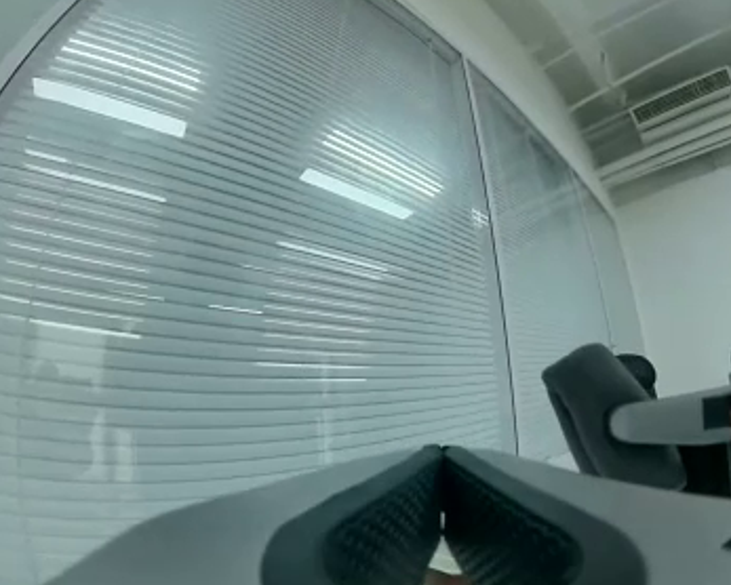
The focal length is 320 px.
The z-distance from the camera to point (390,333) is 577 mm.
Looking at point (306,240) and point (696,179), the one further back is point (696,179).
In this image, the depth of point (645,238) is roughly 1972 mm.
